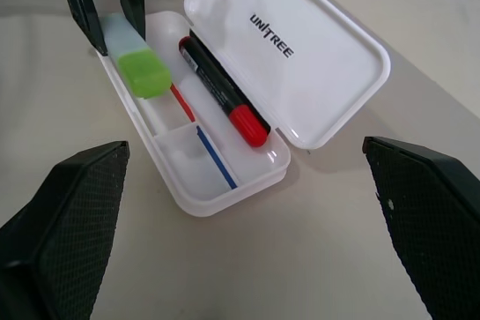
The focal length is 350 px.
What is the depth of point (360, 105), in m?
0.220
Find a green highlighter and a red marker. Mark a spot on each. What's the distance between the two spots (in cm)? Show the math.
Green highlighter: pixel (143, 71), depth ≈ 25.6 cm
Red marker: pixel (239, 113), depth ≈ 27.4 cm
Gap in the image plane ≈ 7.8 cm
Depth gap = 27.4 − 25.6 = 1.8 cm
Total distance = √(gap in the image plane² + depth gap²) = √(7.8² + 1.8²) = 8.0 cm
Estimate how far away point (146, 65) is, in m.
0.260
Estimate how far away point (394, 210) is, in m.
0.084
